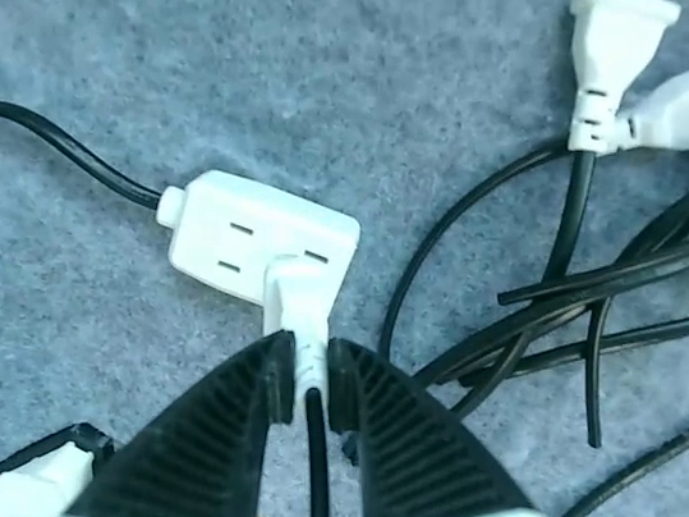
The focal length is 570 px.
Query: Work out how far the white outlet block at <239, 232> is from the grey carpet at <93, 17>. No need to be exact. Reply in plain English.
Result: As the crow flies, the white outlet block at <239, 232> to the grey carpet at <93, 17> is 3 inches.
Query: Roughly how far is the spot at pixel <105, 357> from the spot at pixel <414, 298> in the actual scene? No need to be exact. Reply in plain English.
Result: The estimated distance from the spot at pixel <414, 298> to the spot at pixel <105, 357> is 4 inches.
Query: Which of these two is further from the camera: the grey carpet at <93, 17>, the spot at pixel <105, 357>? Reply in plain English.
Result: Depth comparison of the grey carpet at <93, 17> and the spot at pixel <105, 357>: the farther is the spot at pixel <105, 357>.
